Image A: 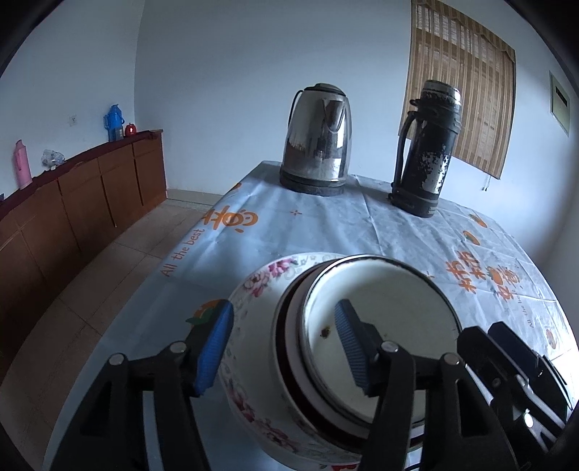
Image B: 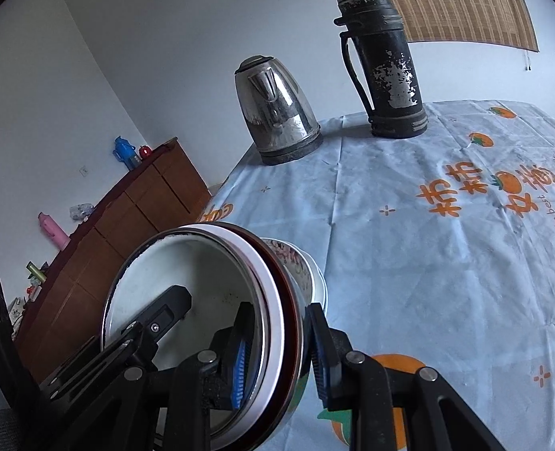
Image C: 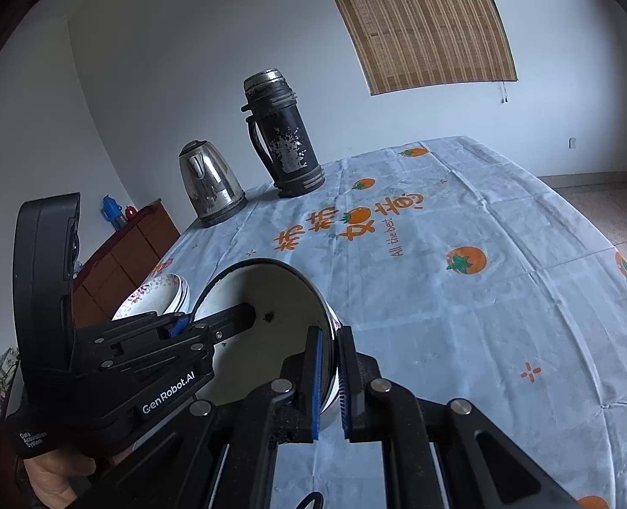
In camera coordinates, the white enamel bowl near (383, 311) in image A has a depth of 14.6 cm.
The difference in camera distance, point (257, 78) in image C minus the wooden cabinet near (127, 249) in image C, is -136.2 cm.
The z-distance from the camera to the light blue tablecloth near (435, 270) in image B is 21.4 cm.
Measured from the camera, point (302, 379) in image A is 7.9 cm away.
